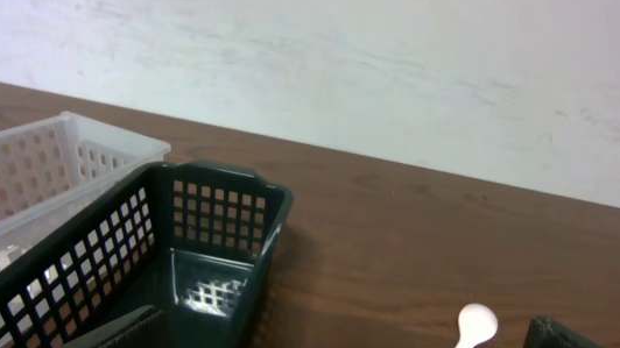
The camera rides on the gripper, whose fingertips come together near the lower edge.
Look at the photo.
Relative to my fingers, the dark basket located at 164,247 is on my left.
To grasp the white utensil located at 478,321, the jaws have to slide right.
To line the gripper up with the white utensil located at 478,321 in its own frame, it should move 120 millimetres to the right and 168 millimetres down.
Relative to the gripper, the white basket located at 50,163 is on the left.
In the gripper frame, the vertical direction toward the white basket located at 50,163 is down.
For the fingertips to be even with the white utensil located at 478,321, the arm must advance 195 millimetres.
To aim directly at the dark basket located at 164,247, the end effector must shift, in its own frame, down.
